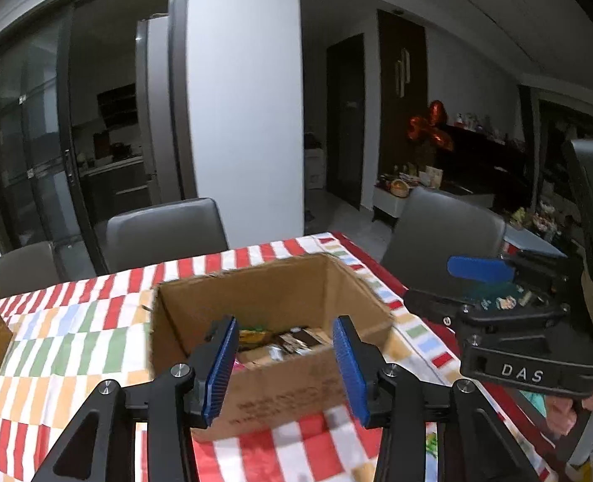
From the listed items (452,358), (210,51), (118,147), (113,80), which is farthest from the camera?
(118,147)

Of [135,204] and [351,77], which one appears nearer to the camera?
[351,77]

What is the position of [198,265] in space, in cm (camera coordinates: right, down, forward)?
(-23.7, 5.7, 59.1)

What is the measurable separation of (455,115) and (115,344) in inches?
139.43

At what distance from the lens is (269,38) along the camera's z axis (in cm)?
103.0

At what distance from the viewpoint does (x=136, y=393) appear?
0.208 feet

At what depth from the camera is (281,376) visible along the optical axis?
19.5cm

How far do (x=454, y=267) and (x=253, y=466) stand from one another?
0.293 meters

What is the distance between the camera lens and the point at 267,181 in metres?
1.388

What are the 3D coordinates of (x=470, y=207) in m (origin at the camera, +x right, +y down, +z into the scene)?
(0.528, -0.109, 0.647)

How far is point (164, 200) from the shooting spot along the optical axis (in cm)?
143.6

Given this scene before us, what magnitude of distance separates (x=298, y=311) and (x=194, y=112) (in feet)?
3.778

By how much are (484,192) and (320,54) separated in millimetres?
2890

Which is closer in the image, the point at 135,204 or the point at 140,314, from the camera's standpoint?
the point at 140,314

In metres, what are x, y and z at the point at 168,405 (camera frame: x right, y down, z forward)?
(-0.037, 0.048, 0.057)

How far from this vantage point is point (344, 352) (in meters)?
0.095

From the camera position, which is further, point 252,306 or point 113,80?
point 113,80

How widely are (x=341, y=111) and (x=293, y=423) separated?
10.849 ft

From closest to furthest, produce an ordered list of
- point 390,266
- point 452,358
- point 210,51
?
point 452,358 < point 390,266 < point 210,51

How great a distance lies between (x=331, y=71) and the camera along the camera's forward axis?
9.416 ft

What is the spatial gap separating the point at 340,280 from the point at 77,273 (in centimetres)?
185.1

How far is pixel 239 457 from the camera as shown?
21.4cm

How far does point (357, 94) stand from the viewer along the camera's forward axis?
2488 millimetres
